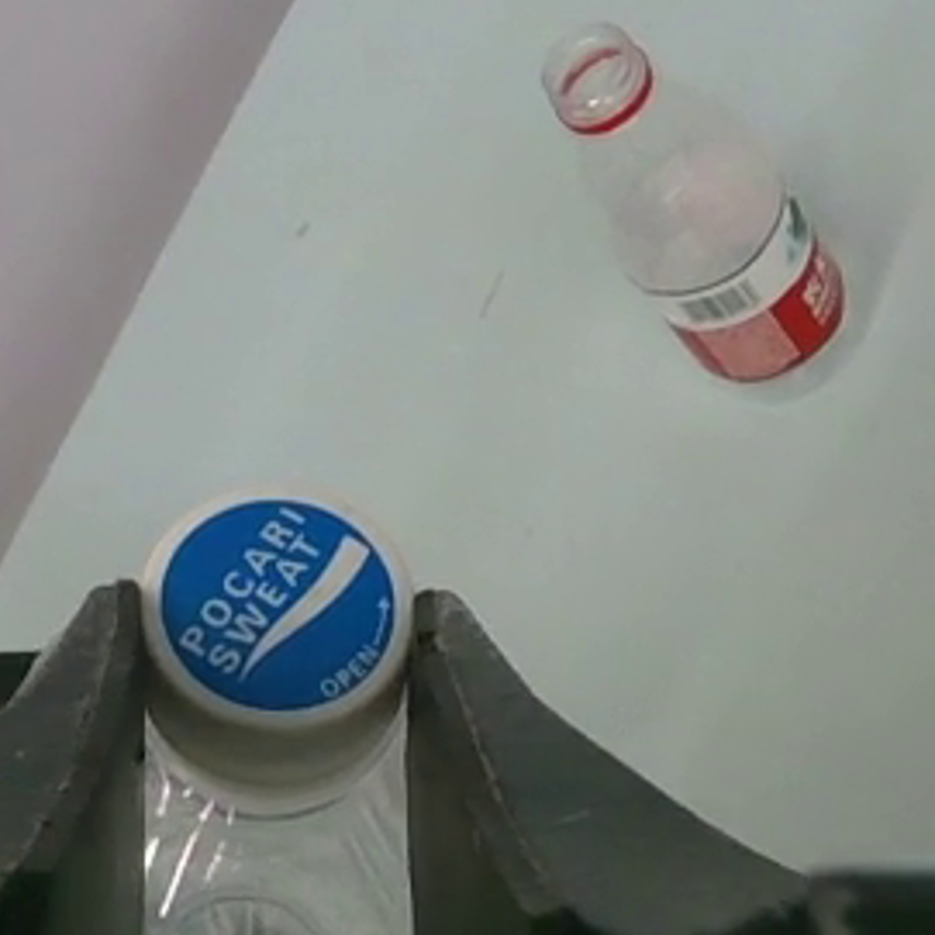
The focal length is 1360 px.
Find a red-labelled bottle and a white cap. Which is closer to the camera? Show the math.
Red-labelled bottle: pixel (709, 222), depth ≈ 43.9 cm
White cap: pixel (277, 598), depth ≈ 13.6 cm
Depths: 13.6 < 43.9
Closer: white cap
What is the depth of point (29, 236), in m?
0.81
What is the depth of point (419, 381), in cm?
63.4
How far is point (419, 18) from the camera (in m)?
0.74
